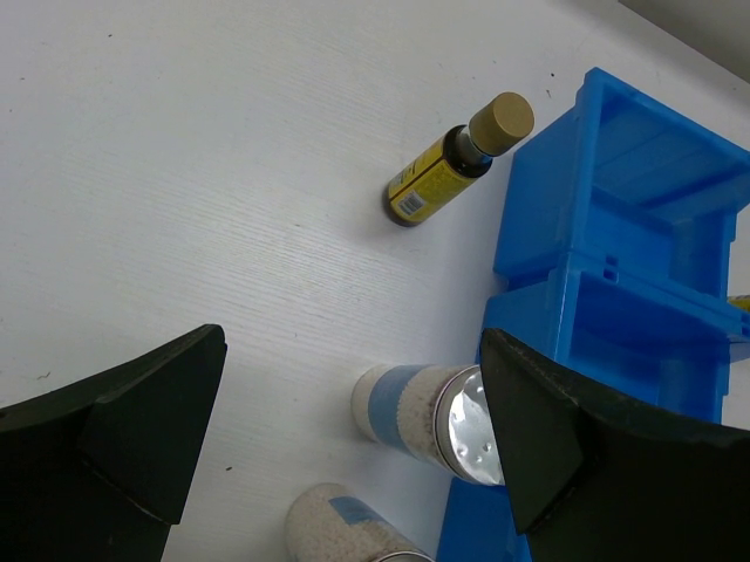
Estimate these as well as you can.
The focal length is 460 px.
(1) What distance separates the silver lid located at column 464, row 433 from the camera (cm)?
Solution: About 21.6 cm.
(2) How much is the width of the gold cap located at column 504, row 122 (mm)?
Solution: The gold cap located at column 504, row 122: about 36 mm.
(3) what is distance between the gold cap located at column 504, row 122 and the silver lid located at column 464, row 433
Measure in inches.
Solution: About 6.6 in.
